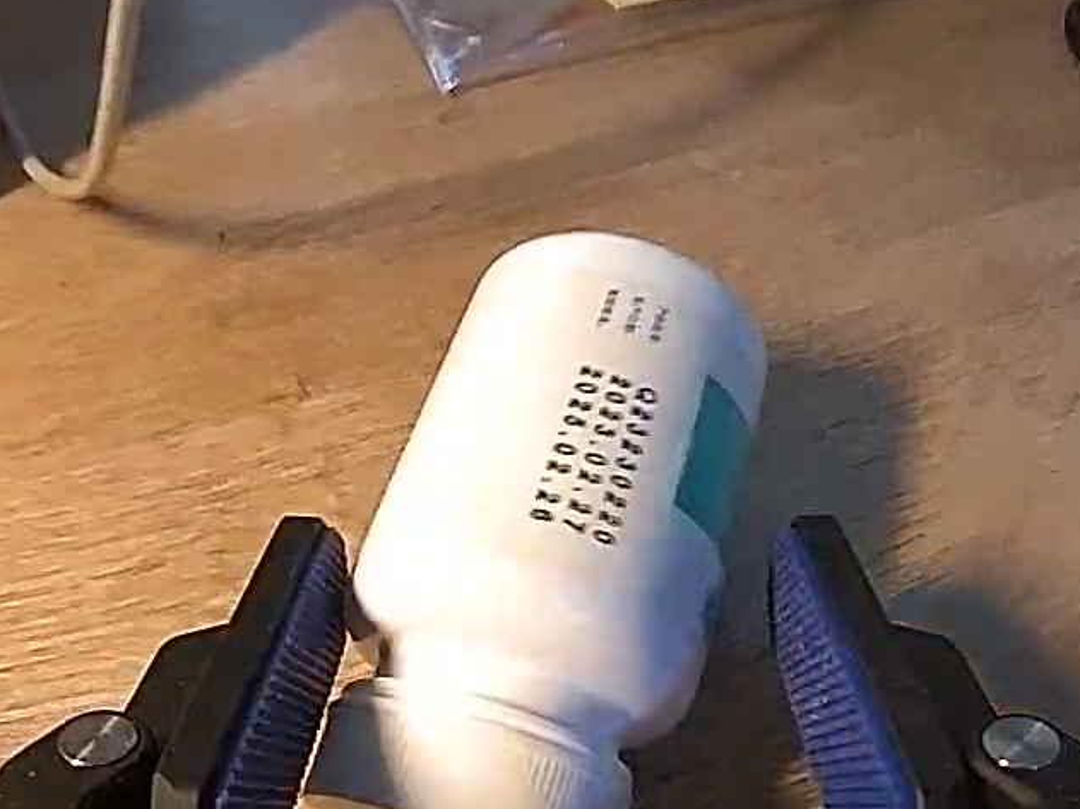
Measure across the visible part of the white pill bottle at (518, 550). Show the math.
Physical size: about 4.0 cm
Endpoints: (374, 514), (721, 601)
Apparent size = sqrt((721 - 374)^2 + (601 - 514)^2) = 358 px
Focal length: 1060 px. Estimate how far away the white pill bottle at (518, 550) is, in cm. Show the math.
Depth = focal length * physical size / apparent size = 1060 * 4.0 / 358 = 11.8 cm
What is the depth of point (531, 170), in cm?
20.7
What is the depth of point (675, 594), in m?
0.109
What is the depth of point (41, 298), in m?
0.183
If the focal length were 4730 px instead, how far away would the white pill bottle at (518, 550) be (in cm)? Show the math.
Depth = focal length * physical size / apparent size = 4730 * 4.0 / 358 = 52.8 cm
